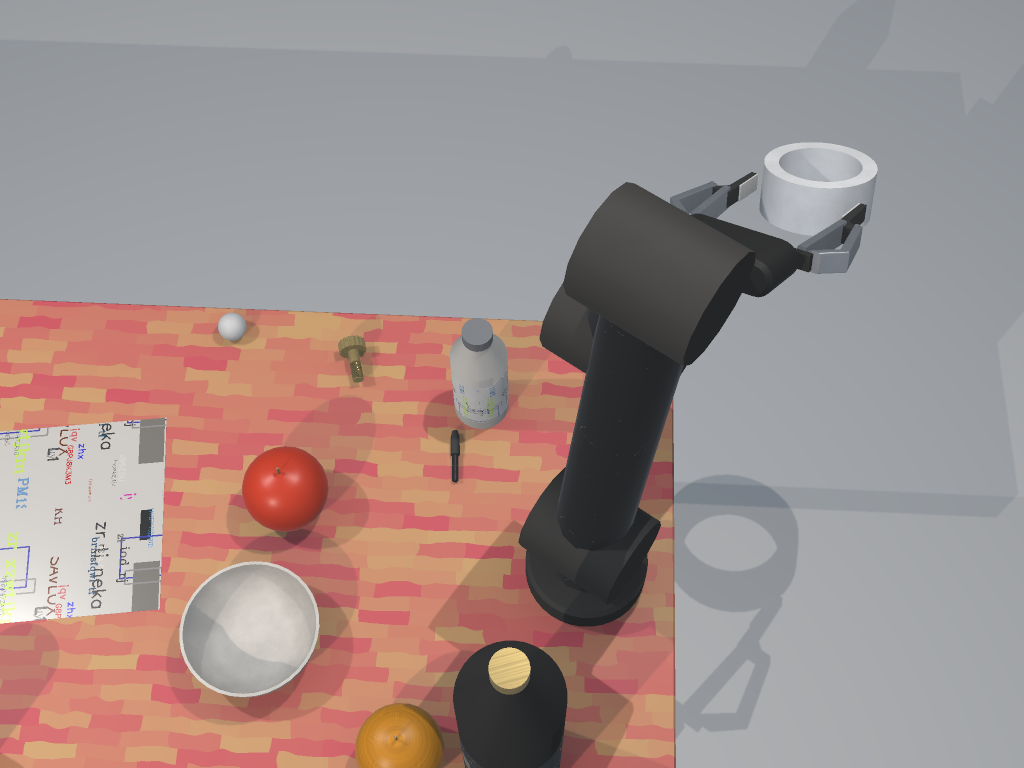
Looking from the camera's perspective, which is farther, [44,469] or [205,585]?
[44,469]

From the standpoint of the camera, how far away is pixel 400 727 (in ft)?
3.790

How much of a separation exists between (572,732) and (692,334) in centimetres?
51.7

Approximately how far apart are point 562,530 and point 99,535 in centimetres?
48.3

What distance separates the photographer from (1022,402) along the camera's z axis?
6.755 feet

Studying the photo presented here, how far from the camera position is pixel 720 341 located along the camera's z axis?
2.114m

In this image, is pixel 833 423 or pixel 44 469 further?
pixel 833 423

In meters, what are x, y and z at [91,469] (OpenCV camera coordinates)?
(-0.433, 0.088, 1.353)

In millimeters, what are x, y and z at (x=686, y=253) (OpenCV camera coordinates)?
(114, -85, 856)

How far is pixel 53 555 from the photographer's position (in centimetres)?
130.9

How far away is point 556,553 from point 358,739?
0.241 meters

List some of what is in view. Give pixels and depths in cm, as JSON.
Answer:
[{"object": "bottle", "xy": [479, 375], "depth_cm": 127.4}, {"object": "plug", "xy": [455, 454], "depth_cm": 135.0}]

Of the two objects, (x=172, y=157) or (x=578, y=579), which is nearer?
(x=578, y=579)

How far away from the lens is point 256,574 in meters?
1.273

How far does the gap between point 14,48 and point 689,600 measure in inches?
62.26

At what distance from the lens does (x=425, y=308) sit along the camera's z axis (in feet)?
7.046

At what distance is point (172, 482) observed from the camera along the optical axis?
1346 mm

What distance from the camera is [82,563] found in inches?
51.39
